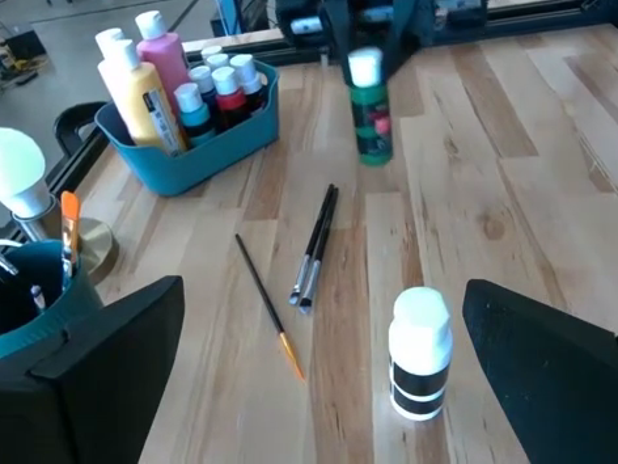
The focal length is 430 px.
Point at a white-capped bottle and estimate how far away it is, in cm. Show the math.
Location: (420, 338)
Endpoints: (390, 353), (451, 353)
Span in the image = 451 − 390 = 61 px
True span ≈ 3.1 cm
Distance = focal length × true span / span in the image = 430 × 3.1 / 61 = 21.9 cm
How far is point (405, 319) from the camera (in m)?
0.21
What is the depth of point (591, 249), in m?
0.34
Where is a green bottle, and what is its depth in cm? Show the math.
Location: (368, 91)
Endpoints: (362, 47), (377, 166)
Span in the image = √((377 − 362)² + (166 − 47)²) = 120 px
True span ≈ 10.3 cm
Distance = focal length × true span / span in the image = 430 × 10.3 / 120 = 36.9 cm
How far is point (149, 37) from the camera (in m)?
0.46
